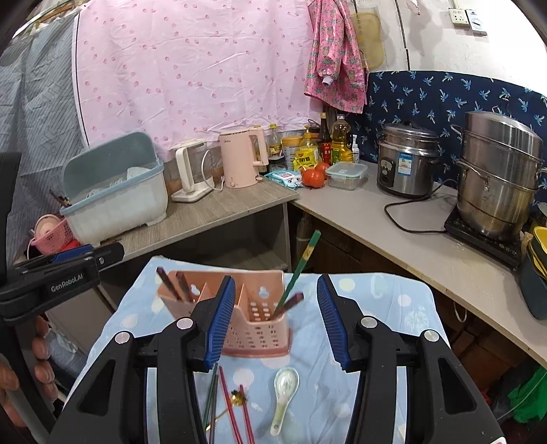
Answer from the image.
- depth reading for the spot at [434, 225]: 54.3 centimetres
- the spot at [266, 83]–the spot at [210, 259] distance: 91.5 centimetres
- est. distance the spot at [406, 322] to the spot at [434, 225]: 38.1 centimetres
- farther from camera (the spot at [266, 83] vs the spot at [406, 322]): The spot at [266, 83]
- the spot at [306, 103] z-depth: 106.0 centimetres
